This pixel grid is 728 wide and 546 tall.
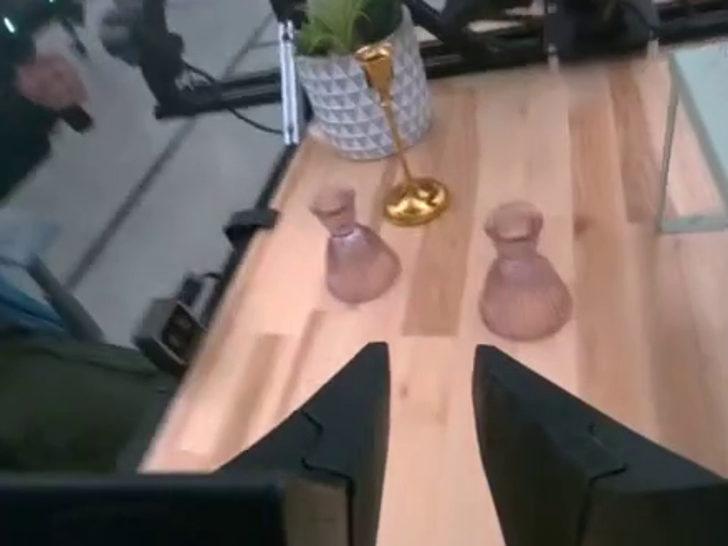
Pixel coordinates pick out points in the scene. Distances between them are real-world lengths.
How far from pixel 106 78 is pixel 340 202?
151.03 inches

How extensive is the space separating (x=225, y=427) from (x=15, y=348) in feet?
1.960

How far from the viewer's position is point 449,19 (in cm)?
42.9

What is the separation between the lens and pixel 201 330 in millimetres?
487

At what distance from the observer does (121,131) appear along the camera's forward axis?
2982mm

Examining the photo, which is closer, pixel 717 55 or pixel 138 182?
pixel 717 55

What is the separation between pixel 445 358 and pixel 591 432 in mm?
342

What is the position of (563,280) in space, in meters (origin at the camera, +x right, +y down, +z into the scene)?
(0.158, 0.006, 0.421)

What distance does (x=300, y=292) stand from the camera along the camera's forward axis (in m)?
0.498

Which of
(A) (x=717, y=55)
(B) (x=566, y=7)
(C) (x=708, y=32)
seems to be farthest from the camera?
(B) (x=566, y=7)

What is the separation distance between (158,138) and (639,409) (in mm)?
2852

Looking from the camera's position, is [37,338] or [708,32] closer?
[708,32]

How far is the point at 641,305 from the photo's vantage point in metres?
0.386

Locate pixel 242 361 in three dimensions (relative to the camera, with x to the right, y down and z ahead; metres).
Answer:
(-0.103, 0.075, 0.460)

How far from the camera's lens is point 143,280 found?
6.549 ft

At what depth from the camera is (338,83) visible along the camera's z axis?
21.31 inches

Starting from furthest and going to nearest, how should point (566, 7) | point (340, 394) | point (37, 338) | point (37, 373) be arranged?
point (37, 338) > point (37, 373) > point (566, 7) > point (340, 394)

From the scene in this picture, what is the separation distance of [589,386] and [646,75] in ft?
1.288

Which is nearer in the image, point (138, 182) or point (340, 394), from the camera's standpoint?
point (340, 394)

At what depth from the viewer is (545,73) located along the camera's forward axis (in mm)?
627

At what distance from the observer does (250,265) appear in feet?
1.786

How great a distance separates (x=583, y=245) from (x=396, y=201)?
0.182 metres

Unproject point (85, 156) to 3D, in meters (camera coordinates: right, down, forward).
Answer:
(-1.478, -0.619, 2.888)
